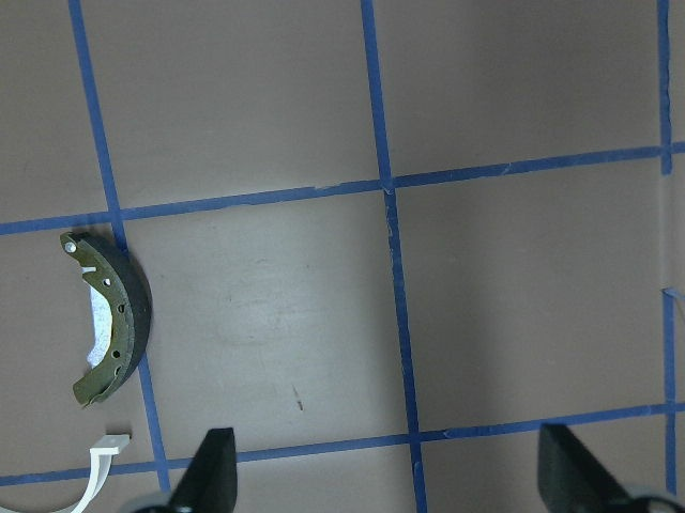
The spot at pixel 544,455 — depth?
14.0 centimetres

what depth is the spot at pixel 318,158 at
42.8 centimetres

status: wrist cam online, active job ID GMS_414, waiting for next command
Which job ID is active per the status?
GMS_414

Is distance camera to the brake shoe at 118,321 smaller than 86 centimetres? Return a boolean.
true

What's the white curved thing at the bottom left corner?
It's a thin, curved white strip with a flat, wider end, possibly a plastic hook or handle, and it's partly out of frame.

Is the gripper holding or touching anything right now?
No, nothing between the fingers

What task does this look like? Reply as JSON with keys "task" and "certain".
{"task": "possibly picking or sorting parts on a taped grid surface", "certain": false}

How far does the camera sit from the spot at pixel 365,129?
42.4 centimetres

